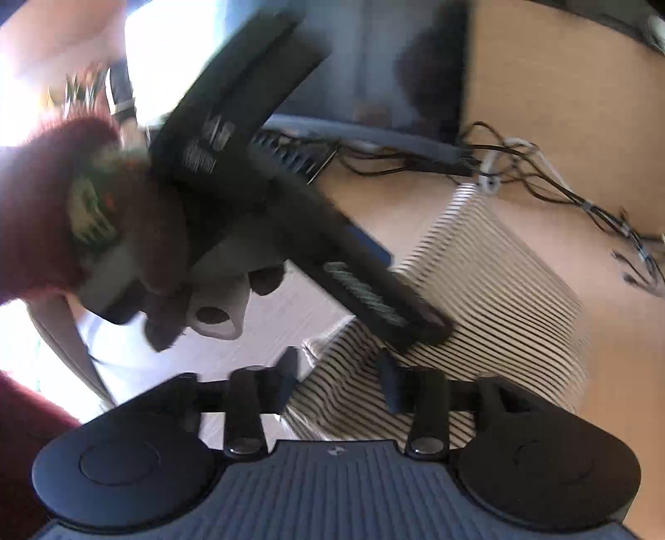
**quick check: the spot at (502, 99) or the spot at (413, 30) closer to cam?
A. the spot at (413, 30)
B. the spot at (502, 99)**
A

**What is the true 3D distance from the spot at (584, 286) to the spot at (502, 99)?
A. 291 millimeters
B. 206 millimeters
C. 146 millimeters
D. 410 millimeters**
A

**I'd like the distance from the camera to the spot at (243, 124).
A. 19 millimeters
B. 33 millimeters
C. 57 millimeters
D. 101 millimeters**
D

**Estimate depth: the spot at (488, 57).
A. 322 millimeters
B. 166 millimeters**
A

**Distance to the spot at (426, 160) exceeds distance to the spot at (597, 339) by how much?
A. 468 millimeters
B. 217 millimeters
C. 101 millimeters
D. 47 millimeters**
B

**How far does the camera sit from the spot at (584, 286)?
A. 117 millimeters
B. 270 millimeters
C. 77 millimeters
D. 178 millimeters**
B

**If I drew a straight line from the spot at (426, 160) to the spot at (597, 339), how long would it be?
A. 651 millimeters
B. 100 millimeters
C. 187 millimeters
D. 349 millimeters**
D

